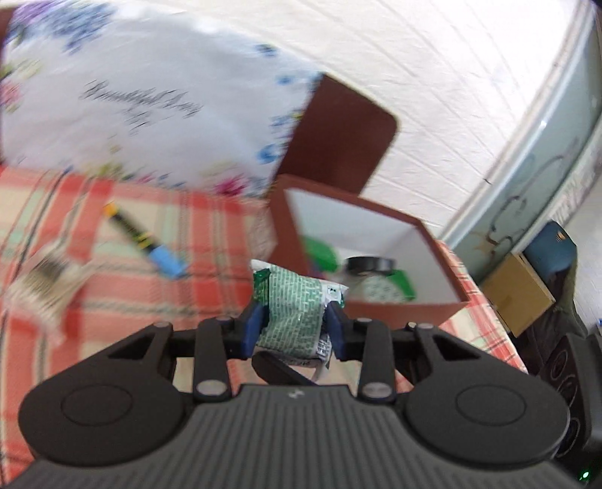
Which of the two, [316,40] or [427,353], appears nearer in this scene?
[427,353]

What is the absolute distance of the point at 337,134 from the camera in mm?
451

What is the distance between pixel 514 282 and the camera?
1.10 metres

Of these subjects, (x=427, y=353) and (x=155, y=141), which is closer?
(x=427, y=353)

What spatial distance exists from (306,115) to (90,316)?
0.40 metres

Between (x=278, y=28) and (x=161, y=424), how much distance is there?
1.410ft

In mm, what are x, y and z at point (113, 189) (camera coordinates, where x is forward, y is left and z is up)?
(327, 249, 72)

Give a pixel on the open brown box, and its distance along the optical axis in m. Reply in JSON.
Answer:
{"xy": [405, 308], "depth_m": 0.285}

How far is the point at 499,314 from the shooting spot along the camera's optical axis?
1.14 metres

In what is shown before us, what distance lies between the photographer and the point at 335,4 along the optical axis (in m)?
0.30

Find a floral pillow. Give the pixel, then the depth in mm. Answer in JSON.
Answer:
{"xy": [131, 97], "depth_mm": 290}

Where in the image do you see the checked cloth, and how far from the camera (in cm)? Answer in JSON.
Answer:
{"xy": [150, 286], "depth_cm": 26.2}

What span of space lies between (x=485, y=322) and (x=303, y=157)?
0.57m

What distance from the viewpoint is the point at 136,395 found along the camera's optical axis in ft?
0.17

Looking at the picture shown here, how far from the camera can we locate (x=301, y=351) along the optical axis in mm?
132

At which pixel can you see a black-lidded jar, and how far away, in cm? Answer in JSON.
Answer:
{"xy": [370, 265], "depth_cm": 38.3}

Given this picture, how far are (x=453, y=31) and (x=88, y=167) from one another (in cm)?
68.8

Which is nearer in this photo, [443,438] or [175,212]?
[443,438]

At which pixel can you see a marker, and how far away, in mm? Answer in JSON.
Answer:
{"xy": [145, 239], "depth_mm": 286}

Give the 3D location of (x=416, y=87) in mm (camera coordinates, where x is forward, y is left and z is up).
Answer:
(444, -237, 298)

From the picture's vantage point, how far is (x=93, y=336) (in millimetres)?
194

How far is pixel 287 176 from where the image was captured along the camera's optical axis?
344mm
